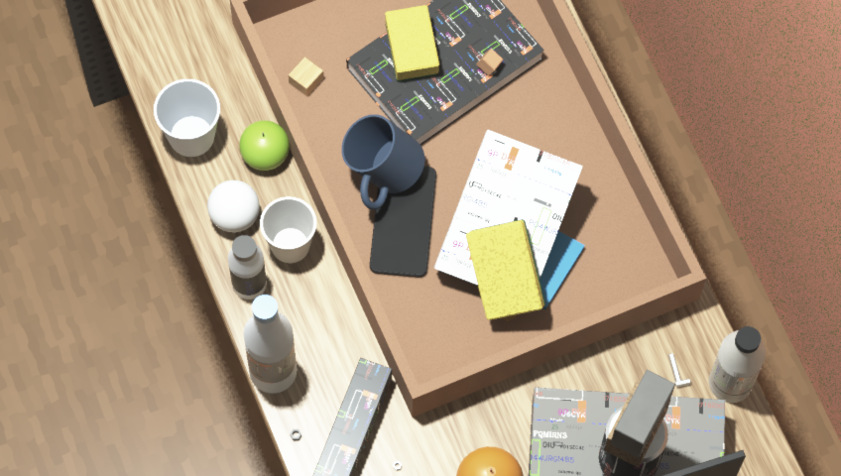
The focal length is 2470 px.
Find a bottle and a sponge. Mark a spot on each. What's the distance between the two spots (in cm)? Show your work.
Bottle: pixel (247, 268), depth ≈ 305.1 cm
Sponge: pixel (412, 44), depth ≈ 320.0 cm
Offset in the image plane ≈ 35.3 cm
Depth offset = 320.0 - 305.1 = 14.9 cm
Distance = sqrt(offset in the image plane^2 + depth offset^2) = sqrt(35.3^2 + 14.9^2) = 38.3 cm
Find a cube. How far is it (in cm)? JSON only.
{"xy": [489, 61], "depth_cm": 320.6}
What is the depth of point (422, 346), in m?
3.12
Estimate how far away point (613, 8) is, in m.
4.15
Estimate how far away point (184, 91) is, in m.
3.18
